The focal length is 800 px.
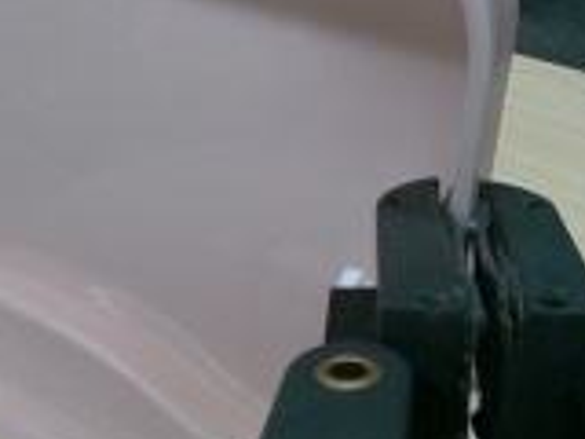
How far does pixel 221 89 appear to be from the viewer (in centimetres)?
16.9

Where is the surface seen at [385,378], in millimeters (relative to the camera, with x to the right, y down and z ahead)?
(8, 14, 69)

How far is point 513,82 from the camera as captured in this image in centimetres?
50.4

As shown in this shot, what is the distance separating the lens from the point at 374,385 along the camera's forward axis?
69mm

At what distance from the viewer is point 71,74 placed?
0.622 ft

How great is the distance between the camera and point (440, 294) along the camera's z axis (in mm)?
79

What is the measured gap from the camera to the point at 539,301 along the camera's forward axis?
0.252ft

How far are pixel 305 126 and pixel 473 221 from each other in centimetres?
6.5

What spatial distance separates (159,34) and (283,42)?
0.106 feet

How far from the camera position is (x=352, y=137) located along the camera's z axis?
0.151m

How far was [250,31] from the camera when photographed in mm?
159

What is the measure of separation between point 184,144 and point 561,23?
5.365 feet

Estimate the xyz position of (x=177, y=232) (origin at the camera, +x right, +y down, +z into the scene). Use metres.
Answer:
(-0.026, 0.003, 0.188)

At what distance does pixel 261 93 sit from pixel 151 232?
1.92 inches

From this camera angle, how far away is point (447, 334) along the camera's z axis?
0.077m

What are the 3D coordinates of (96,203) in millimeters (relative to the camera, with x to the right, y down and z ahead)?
(-47, -4, 200)
